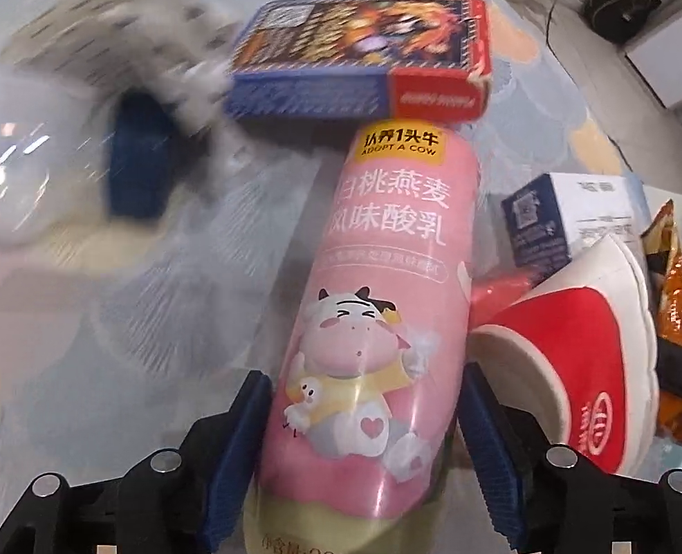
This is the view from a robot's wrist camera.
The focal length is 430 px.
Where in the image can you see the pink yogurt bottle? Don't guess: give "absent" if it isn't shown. (377,340)
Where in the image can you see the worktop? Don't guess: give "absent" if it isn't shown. (21,368)
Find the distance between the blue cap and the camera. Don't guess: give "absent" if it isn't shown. Roughly 10.3 centimetres
